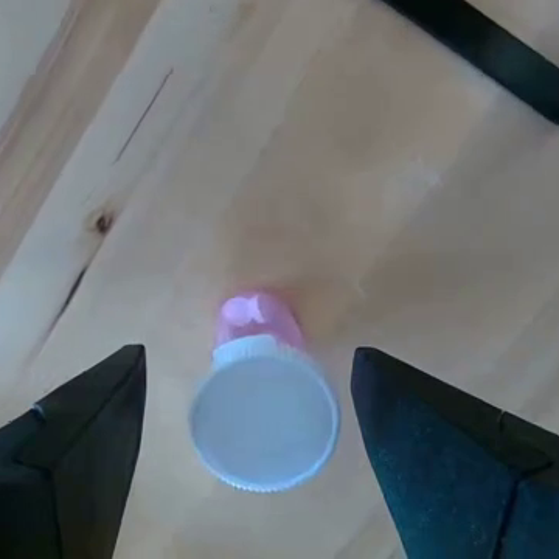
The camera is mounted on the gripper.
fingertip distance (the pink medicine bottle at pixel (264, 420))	0.022 m.
